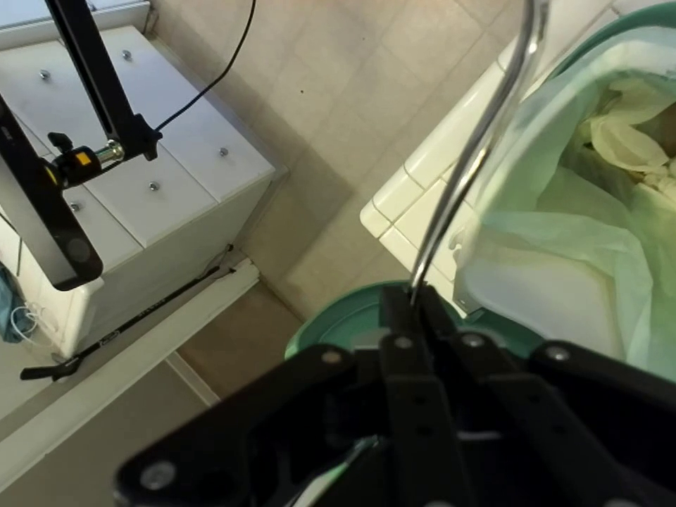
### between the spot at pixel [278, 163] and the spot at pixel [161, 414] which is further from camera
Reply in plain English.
The spot at pixel [161, 414] is deeper.

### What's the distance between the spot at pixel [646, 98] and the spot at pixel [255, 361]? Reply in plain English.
I get 2.66 m.

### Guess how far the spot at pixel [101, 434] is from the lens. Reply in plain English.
Its depth is about 2.70 m.

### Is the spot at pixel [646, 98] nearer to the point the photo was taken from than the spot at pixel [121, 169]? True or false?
True

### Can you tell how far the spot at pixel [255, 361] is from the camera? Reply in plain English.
Somewhere near 2.88 m.

